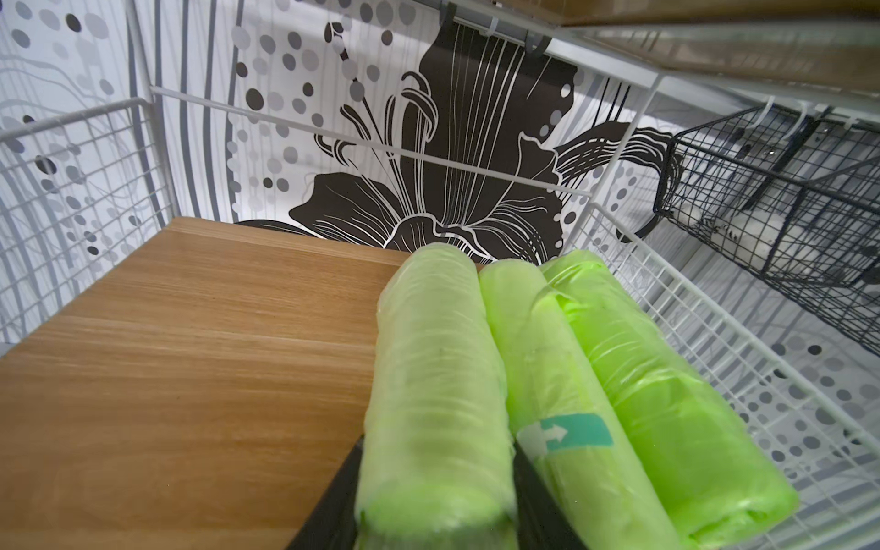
According to the wrist camera, the light green roll at (434, 380) sits relative to the claw's center line at 3 cm up.
